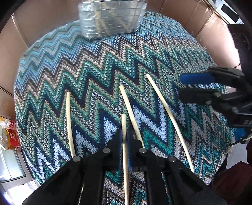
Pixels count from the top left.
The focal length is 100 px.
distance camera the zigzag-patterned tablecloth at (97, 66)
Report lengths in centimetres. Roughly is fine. The zigzag-patterned tablecloth at (97, 66) sits about 12 centimetres away.
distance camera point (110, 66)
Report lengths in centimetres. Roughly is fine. Point (110, 66) sits about 13 centimetres away.
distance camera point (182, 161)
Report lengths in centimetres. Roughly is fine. Point (182, 161) sits about 10 centimetres away.
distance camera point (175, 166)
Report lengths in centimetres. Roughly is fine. Point (175, 166) sits about 6 centimetres away.
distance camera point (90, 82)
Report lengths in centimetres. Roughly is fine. Point (90, 82) sits about 12 centimetres away.
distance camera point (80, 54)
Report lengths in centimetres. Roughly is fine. Point (80, 54) sits about 13 centimetres away.
